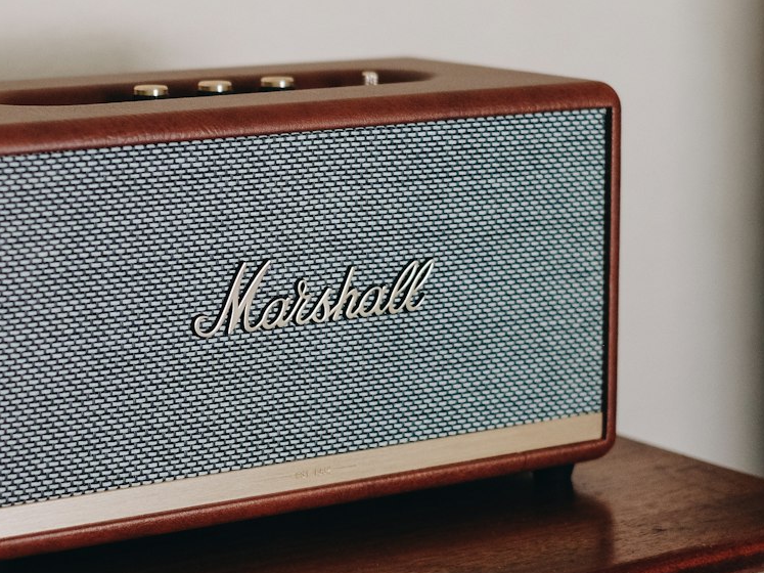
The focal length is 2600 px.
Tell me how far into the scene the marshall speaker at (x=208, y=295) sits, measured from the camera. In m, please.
1.230 m
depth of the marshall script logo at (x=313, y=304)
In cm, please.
126.2 cm
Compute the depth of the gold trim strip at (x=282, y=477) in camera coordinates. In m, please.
1.266 m
